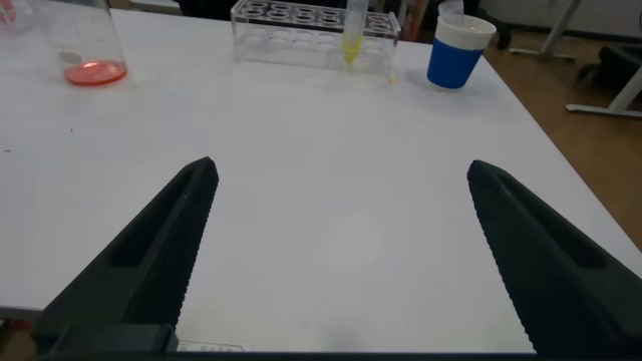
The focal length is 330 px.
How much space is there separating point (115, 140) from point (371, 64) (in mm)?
367

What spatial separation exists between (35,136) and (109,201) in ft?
0.447

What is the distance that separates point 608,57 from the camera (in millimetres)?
2195

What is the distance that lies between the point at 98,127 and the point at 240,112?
0.154 m

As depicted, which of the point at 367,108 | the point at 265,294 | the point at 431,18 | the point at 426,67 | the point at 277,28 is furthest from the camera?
the point at 431,18

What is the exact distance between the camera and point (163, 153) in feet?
1.088

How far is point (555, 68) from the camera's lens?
2509 mm

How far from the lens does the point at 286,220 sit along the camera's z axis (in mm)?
286

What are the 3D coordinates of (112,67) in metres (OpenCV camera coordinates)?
(-0.261, -0.148, 0.410)

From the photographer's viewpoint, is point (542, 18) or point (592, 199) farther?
point (542, 18)

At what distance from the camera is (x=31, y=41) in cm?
48.4

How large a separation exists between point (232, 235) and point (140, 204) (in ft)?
0.290

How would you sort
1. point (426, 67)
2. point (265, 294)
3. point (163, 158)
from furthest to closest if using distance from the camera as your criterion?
1. point (426, 67)
2. point (163, 158)
3. point (265, 294)

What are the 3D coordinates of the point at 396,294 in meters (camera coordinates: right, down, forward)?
(0.059, 0.083, 0.244)

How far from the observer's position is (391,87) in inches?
18.93

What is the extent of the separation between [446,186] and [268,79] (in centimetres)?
28.5

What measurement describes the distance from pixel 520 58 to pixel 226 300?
308.9cm

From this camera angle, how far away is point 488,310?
0.789 ft

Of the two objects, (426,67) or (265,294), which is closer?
(265,294)

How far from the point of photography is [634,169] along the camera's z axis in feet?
5.332

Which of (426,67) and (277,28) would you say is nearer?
(277,28)

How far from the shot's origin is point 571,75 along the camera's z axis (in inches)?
95.98

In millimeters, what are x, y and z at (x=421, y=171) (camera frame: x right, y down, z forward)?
(111, -13, 350)
